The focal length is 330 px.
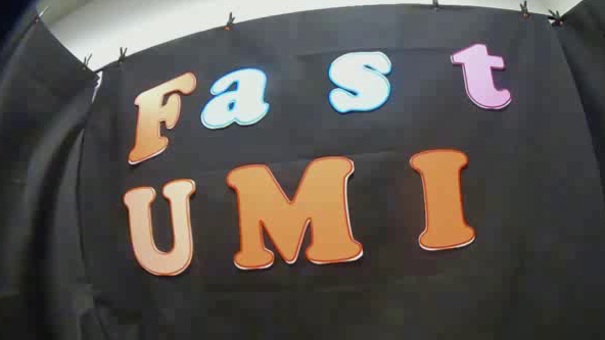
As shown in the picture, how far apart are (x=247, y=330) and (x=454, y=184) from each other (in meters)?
0.724

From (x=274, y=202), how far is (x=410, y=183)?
0.363m

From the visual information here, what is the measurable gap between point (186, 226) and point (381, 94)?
69.7cm

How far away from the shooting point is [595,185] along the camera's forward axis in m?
0.706

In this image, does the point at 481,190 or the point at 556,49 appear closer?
the point at 481,190

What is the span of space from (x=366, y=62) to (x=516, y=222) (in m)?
0.708

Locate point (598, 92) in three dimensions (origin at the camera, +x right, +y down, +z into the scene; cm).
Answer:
(89.0, -34.3, 73.9)

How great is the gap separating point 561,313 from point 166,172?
4.093 feet

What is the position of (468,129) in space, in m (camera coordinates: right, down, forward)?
(0.461, -0.146, 0.866)

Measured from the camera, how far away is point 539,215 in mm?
748

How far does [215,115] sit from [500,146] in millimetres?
855

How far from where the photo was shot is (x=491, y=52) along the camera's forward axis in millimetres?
942

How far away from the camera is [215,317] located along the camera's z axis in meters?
0.830

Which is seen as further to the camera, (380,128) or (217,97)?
(217,97)

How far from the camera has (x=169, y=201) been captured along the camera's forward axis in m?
0.944

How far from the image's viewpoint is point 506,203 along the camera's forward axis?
2.566 feet

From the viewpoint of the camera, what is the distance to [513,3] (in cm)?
118.4

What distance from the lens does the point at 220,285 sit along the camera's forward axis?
85.1 centimetres

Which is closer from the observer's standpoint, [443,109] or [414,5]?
[443,109]

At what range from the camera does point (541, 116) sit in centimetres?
83.7

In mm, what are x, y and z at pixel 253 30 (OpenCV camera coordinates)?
(-223, -555, 1092)
